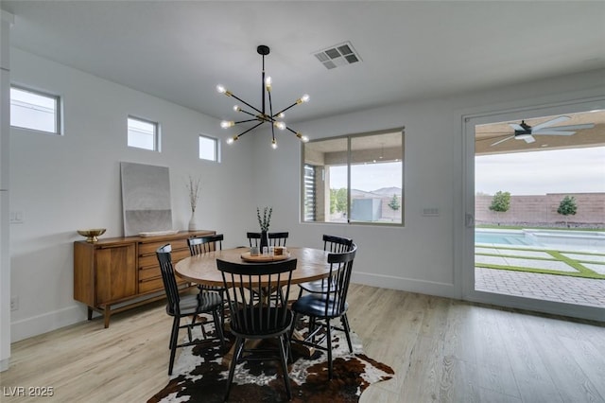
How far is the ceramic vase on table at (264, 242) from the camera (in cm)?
260.9
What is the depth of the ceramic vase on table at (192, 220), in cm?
410.2
